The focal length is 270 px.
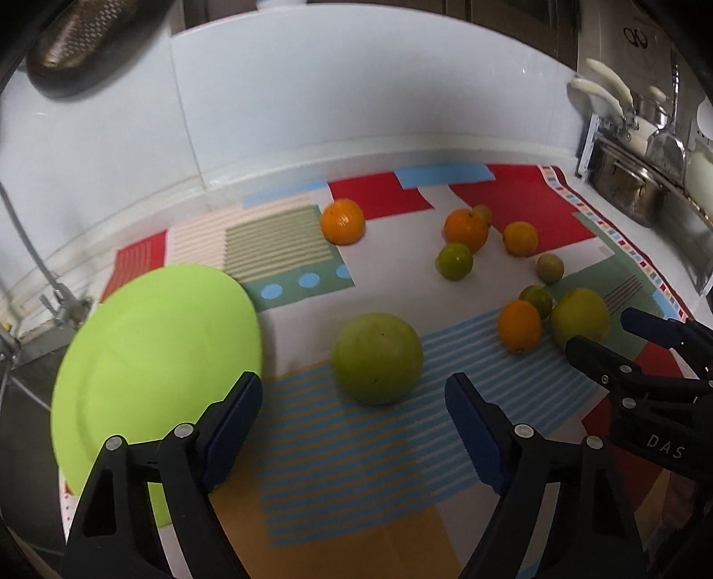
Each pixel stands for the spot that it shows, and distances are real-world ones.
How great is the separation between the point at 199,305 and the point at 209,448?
0.490 feet

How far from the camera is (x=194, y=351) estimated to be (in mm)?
166

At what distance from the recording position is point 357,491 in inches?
4.55

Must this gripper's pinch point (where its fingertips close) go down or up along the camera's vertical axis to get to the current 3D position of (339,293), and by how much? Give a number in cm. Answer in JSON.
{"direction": "up", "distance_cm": 4.2}

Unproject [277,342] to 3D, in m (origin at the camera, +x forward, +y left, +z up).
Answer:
(0.179, 0.051, -0.027)

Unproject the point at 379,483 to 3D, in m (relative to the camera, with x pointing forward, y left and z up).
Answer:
(0.118, -0.013, -0.092)

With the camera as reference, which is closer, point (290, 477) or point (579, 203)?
point (290, 477)

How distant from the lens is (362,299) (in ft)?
0.662

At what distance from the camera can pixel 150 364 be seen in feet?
0.530

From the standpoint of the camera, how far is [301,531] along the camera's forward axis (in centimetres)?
10.0

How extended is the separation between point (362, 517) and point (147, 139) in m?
0.392

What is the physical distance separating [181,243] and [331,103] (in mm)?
237

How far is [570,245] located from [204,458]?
1.206 ft

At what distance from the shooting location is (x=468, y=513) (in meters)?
0.101

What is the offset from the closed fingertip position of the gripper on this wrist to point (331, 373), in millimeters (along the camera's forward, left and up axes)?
(33, 13, -8)

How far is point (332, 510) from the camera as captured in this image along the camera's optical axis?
109mm

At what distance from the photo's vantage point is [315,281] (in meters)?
0.217

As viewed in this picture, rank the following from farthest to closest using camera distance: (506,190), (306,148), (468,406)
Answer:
(506,190)
(306,148)
(468,406)

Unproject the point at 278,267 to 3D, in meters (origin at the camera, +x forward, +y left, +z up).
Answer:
(0.230, 0.065, 0.030)

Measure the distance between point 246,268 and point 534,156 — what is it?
502 millimetres

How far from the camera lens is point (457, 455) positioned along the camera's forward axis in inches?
4.87

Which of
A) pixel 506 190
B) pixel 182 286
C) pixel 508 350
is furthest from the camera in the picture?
pixel 506 190

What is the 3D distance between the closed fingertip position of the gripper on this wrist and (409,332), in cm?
3.5

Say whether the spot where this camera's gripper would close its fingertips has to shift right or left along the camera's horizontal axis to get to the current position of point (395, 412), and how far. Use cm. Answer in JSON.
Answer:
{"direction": "right", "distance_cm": 2.4}

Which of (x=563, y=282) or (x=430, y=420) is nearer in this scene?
(x=430, y=420)

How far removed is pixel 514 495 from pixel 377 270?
19.2 cm
